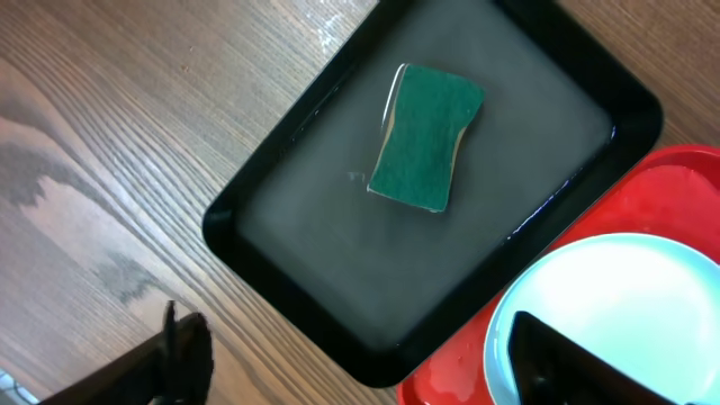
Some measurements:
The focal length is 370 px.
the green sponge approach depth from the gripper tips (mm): 170
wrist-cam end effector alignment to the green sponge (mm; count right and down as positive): (+43, -6)
